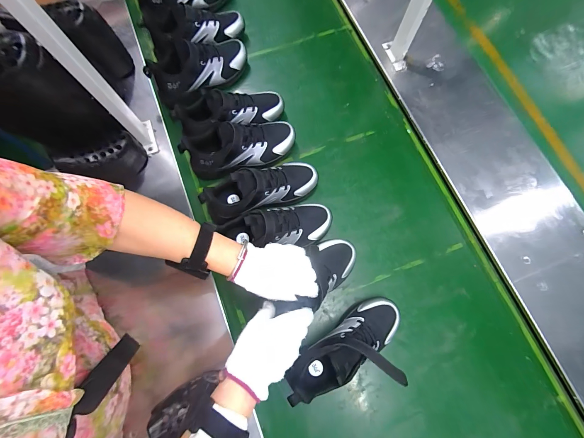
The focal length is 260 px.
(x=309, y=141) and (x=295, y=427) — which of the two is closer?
(x=295, y=427)

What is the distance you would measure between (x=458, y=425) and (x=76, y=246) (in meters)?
0.713

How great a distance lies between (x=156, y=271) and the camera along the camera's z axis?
62.0 cm

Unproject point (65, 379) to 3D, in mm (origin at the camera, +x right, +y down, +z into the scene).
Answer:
(-212, 150, 245)

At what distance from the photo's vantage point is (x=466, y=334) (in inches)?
21.58

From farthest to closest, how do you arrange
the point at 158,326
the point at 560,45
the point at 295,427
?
the point at 560,45 > the point at 158,326 > the point at 295,427

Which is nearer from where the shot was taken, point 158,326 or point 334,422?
point 334,422

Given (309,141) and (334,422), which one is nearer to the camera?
(334,422)

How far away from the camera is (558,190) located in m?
0.594

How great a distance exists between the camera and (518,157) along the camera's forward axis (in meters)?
0.621

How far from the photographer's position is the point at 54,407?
0.226 meters

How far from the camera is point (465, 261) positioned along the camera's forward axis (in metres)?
0.586

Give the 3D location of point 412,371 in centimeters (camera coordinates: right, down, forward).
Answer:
(24.5, 31.0, 53.2)

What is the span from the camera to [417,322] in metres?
0.554

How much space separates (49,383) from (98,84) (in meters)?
0.453

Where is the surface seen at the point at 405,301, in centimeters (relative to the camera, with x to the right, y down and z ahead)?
(24.5, 17.8, 56.3)

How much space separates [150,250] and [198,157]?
0.269m

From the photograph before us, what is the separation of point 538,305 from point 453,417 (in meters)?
0.290

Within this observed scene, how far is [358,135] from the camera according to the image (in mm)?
671

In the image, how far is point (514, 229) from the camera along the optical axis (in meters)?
0.586

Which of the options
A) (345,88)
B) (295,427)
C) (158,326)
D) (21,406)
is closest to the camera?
(21,406)

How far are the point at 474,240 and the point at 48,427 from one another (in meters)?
0.739

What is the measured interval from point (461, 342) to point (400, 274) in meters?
0.179
